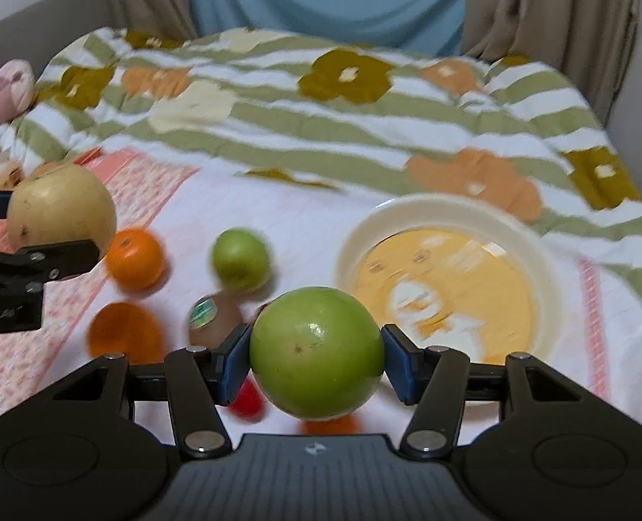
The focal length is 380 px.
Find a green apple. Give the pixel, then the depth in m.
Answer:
[316,374], 0.110 m

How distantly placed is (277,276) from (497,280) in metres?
0.20

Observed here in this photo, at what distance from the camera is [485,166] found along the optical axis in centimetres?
70.8

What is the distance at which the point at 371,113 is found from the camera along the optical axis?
32.03 inches

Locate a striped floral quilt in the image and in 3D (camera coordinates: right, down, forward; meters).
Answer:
(359, 98), at (0.094, -0.386, 0.842)

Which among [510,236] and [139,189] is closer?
[510,236]

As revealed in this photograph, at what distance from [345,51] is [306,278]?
34.97 inches

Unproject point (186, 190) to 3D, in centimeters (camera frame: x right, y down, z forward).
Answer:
(-15.3, -8.0, 40.7)

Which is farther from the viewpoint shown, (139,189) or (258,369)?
(139,189)

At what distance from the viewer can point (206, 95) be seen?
912 mm

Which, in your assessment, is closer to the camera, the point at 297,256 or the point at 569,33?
the point at 297,256

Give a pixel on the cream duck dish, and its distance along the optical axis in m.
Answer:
(440,295), 0.306 m

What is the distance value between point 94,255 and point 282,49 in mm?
1076

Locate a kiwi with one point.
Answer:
(213, 318)

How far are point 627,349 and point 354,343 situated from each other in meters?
0.31

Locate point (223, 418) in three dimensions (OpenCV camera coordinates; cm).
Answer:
(-6.9, 11.4, 24.7)

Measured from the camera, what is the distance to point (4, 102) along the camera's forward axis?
27.99 inches

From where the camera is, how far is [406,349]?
0.11m

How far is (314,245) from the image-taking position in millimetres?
351

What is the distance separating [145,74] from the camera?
0.96 meters

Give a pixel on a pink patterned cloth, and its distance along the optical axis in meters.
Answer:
[20, 351], 0.267 meters

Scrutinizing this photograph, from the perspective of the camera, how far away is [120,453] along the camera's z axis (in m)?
0.05
